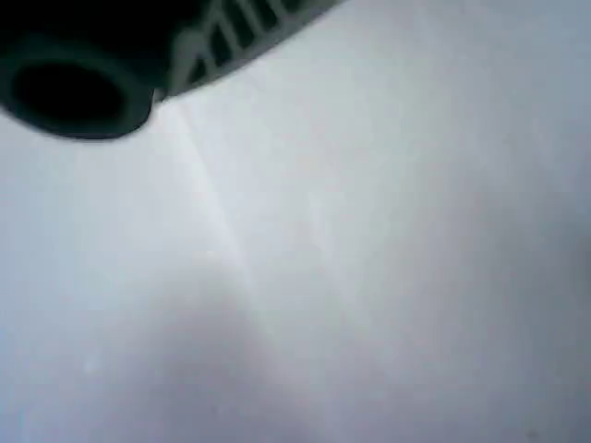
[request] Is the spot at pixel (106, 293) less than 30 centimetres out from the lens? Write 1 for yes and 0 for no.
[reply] 1
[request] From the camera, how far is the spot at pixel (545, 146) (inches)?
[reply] 7 inches
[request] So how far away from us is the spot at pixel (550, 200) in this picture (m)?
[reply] 0.19 metres
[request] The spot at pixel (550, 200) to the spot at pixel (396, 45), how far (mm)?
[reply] 100 millimetres
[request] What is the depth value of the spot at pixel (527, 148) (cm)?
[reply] 18 centimetres
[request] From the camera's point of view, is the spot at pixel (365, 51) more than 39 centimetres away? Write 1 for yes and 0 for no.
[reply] 0
